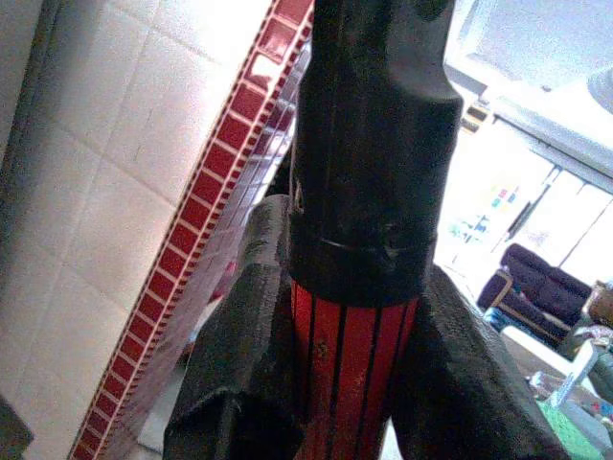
(1) i need the depth for the spot at pixel (133, 117)
Give it in centimetres.
Solution: 64.5 centimeters
(2) Estimate the camera's range to the spot at pixel (314, 398). Give it in centimetres.
Solution: 6.7 centimeters
(3) Report the depth value at the spot at pixel (197, 241). Give it in centimetres.
Solution: 64.5 centimeters
(4) how far the spot at pixel (314, 398) from the spot at pixel (197, 241)
Give it in centimetres.
Solution: 60.8 centimeters
